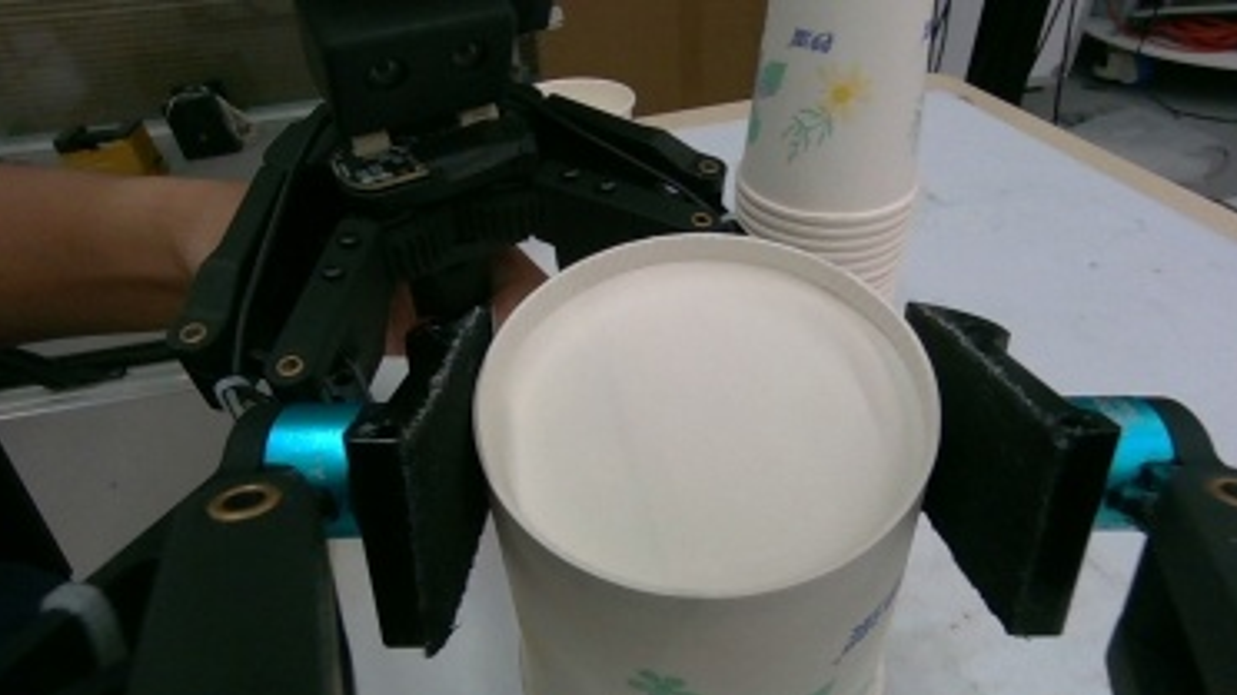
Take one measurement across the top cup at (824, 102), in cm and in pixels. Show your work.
Physical span ≈ 5.7 cm
Edges: (756, 96), (918, 111)
Apparent span = √((918 - 756)² + (111 - 96)²) = 163 px
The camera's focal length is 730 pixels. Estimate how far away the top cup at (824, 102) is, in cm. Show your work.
Distance = focal length × physical span / apparent span = 730 × 5.7 / 163 = 25.5 cm
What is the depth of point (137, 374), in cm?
138.8
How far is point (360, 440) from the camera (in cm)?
7.0
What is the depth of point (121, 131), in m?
2.027
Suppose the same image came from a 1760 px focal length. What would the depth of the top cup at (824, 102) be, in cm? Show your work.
Distance = focal length × physical span / apparent span = 1760 × 5.7 / 163 = 61.5 cm
